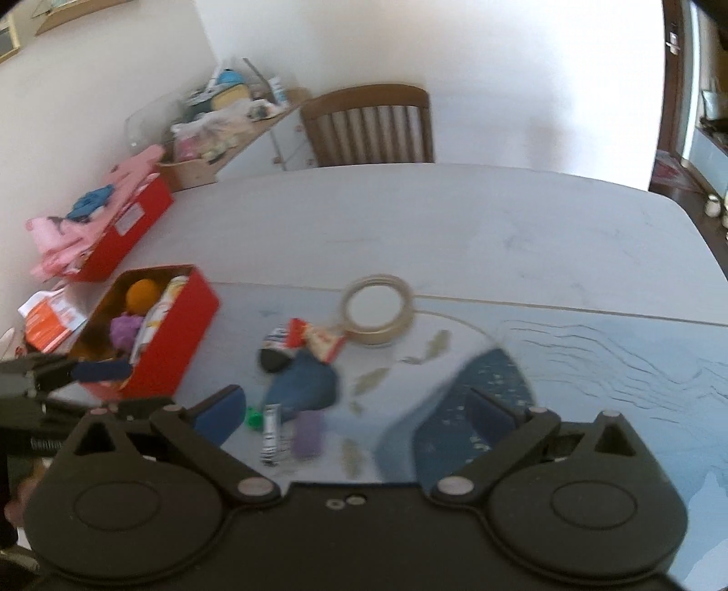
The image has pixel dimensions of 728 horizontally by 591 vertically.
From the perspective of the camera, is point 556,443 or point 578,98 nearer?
point 556,443

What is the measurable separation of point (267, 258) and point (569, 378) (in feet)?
1.27

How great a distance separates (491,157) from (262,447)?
3.840 ft

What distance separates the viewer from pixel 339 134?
109.5 cm

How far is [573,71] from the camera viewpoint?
69.7 cm

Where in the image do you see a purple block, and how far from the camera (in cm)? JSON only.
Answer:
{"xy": [309, 432], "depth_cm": 27.1}

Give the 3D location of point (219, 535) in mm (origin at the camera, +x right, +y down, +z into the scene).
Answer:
(-22, 36, 42)

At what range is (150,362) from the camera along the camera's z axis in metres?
0.30

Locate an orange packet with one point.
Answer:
[51, 318]

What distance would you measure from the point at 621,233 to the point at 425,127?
2.600 ft

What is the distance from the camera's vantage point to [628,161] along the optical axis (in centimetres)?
83.3

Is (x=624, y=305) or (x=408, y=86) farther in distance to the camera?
(x=408, y=86)

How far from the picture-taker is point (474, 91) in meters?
0.89

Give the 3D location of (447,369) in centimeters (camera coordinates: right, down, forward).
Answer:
(7.9, 5.1, 28.1)

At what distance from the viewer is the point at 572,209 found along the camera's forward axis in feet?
1.23

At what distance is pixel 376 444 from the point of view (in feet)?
0.82

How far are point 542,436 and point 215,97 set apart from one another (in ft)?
3.69

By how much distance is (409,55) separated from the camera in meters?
0.85

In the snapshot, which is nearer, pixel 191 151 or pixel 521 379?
pixel 521 379
